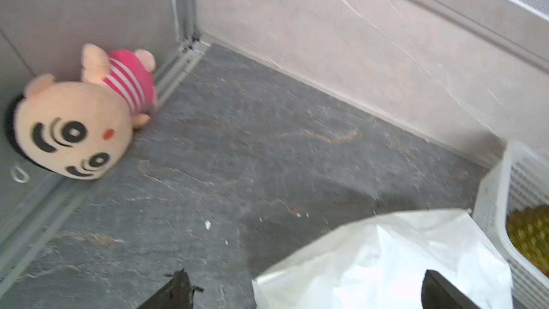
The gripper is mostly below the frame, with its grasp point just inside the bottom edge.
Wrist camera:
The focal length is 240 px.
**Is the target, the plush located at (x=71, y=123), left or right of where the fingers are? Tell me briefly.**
Left, judging by the image.

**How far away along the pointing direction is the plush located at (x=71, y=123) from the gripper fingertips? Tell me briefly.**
About 7.2 inches, forward only.

